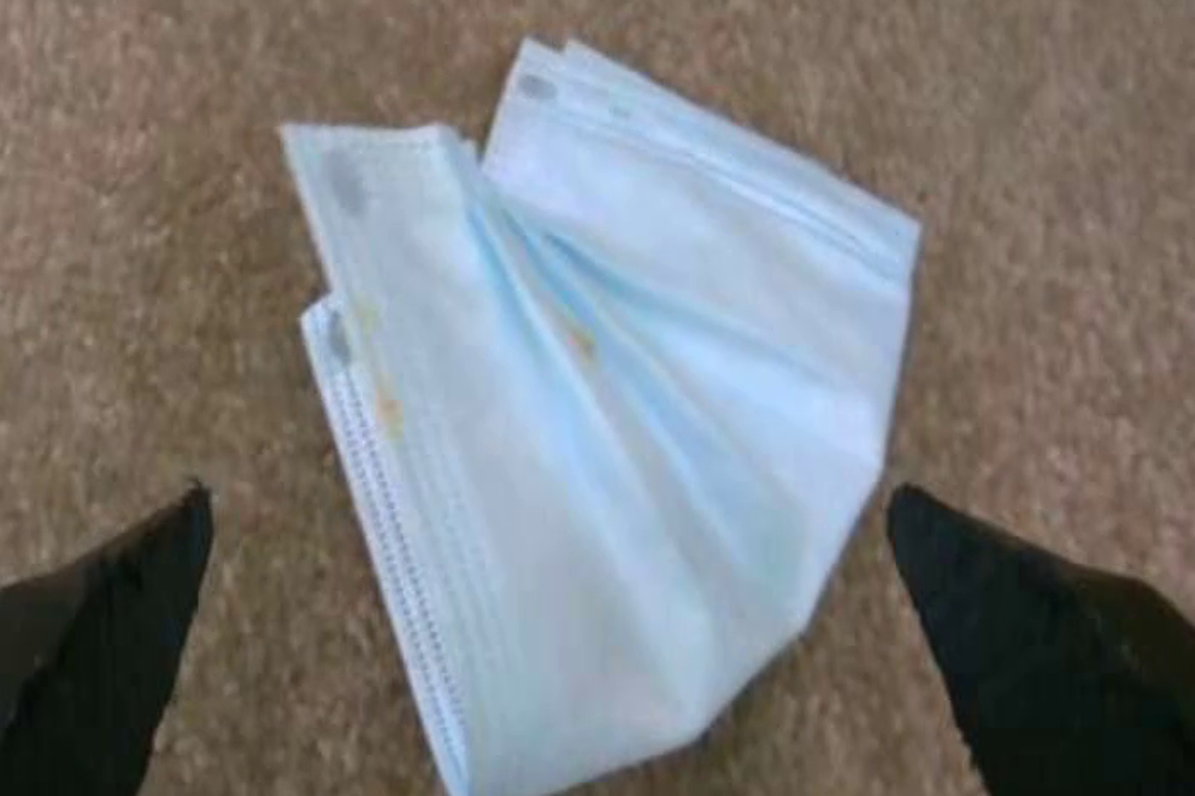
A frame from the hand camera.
The folded pale blue mask — depth (centimeters)? No need to be exact. Tell me briefly.
Answer: Looks like 14 centimetres.
Would you mind estimating how wide the folded pale blue mask is (centimeters)? No need to be exact. Tell me briefly.
Answer: Close to 11 centimetres.
